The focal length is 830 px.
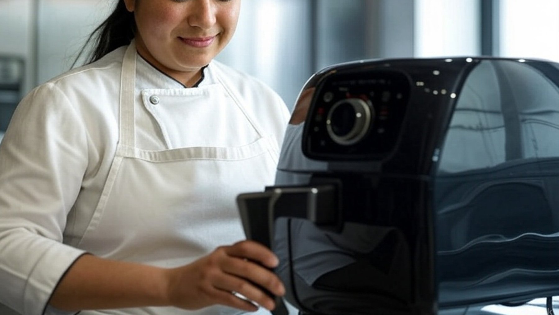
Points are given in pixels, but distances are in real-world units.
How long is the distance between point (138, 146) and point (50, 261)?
0.19 meters

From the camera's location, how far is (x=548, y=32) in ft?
8.11

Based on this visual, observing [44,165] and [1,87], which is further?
[1,87]

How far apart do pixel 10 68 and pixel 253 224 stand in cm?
233

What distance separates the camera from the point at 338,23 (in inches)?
137

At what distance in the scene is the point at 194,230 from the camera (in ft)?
3.02

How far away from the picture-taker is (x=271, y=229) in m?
0.65

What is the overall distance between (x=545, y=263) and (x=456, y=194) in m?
0.18

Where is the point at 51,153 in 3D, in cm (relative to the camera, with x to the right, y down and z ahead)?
(-23, 0, 84)

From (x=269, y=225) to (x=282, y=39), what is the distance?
112 inches

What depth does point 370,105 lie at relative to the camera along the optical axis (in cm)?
66

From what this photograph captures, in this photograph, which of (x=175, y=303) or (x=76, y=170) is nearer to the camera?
(x=175, y=303)

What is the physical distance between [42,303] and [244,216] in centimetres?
26

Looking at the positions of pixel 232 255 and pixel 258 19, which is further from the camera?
pixel 258 19

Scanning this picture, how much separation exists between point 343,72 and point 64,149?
0.32 meters

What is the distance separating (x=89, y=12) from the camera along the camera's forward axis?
2.88 metres

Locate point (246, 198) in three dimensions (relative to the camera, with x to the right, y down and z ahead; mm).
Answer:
(-25, 31, 627)

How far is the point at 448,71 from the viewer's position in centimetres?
67

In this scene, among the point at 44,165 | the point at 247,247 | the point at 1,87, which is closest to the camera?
the point at 247,247

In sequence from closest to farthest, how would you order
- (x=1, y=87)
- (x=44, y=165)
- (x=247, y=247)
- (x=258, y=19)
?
(x=247, y=247), (x=44, y=165), (x=1, y=87), (x=258, y=19)

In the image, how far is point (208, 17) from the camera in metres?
0.91

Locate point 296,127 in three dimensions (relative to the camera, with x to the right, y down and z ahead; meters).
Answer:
(0.01, -0.03, 0.73)

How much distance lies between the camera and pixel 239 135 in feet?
3.26
